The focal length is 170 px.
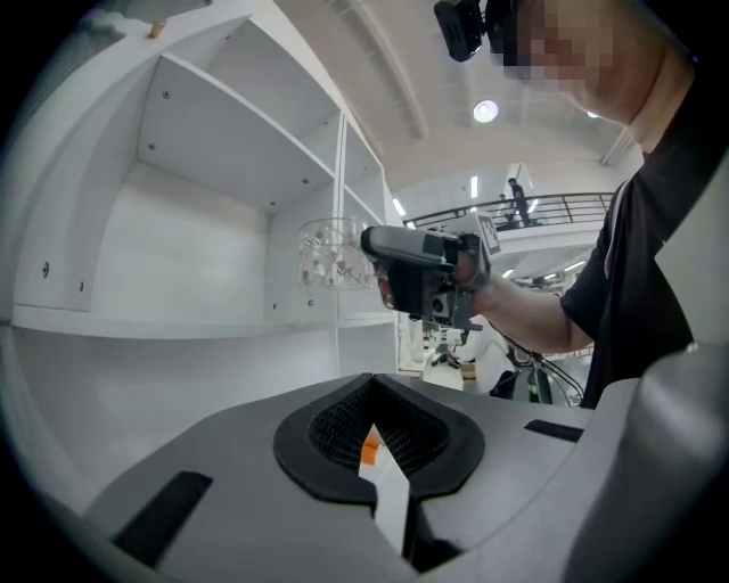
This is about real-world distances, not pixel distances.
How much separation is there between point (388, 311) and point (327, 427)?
19.28 inches

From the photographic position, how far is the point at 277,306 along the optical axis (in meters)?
0.38

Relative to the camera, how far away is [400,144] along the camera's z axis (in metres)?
3.59

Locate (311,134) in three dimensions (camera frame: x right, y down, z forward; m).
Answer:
(-0.183, -0.495, 0.419)

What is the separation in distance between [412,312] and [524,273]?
4.92m

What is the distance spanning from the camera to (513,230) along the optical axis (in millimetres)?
2936

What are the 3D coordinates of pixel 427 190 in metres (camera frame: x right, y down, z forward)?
(1.679, -2.906, 4.429)

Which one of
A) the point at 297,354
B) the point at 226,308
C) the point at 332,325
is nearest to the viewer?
the point at 332,325

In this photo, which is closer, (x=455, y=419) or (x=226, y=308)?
(x=455, y=419)

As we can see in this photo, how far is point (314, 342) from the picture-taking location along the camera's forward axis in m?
0.56

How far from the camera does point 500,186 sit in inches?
139.35

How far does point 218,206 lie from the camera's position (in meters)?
0.30

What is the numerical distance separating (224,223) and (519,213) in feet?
16.45

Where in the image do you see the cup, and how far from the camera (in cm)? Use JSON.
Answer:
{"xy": [330, 253], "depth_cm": 16.5}

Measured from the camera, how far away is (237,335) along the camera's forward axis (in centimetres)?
15.2

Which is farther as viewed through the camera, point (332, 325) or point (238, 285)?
point (238, 285)

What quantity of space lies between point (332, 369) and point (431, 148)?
16.945 feet

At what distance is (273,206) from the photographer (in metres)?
0.40
